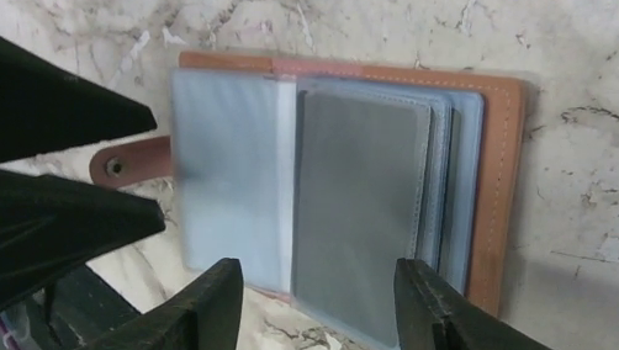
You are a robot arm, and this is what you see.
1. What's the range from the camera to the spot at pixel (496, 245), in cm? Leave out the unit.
15.9
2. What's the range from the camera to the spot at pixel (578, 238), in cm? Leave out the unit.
14.8
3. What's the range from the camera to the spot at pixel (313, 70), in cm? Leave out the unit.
19.9
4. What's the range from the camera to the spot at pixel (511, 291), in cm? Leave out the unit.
16.5
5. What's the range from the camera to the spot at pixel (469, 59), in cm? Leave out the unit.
16.2
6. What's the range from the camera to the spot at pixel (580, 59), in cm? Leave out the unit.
14.0
